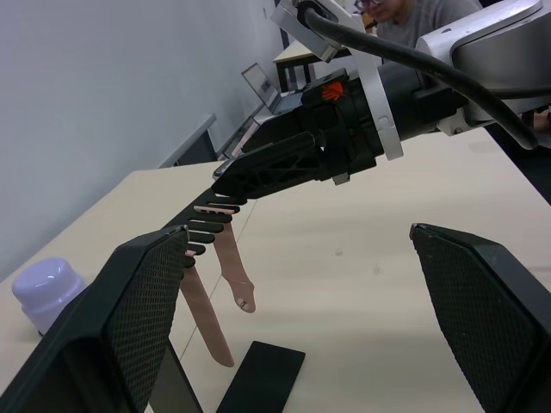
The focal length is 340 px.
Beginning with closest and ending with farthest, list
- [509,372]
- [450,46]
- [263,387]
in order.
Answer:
[509,372]
[450,46]
[263,387]

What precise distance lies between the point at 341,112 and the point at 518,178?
0.402 metres

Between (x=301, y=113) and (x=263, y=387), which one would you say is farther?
(x=263, y=387)

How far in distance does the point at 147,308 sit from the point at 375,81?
15.6cm

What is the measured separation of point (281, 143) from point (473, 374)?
0.134m

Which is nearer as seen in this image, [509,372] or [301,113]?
[509,372]

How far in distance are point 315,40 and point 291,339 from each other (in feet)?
0.853

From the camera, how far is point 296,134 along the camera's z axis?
17.9 cm

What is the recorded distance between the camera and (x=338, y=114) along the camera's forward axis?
184mm

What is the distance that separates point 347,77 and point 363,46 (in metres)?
0.061

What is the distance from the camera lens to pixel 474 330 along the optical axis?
0.073 meters

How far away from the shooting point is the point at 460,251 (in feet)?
0.254

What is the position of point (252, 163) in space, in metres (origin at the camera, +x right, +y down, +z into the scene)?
(-0.012, -0.024, 0.182)

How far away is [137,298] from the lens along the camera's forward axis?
2.68 inches

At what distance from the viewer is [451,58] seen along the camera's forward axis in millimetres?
171

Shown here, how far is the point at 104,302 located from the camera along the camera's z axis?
6.2 centimetres

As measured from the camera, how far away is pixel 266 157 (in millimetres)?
180

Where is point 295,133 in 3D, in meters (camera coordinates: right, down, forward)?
(0.012, -0.042, 0.195)

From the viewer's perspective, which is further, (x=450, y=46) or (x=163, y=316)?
(x=450, y=46)

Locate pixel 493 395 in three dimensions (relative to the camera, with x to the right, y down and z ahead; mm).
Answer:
(44, 38, 68)

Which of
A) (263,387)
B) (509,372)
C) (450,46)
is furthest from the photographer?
(263,387)

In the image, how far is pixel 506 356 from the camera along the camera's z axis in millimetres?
64

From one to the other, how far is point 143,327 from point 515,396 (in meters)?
0.074
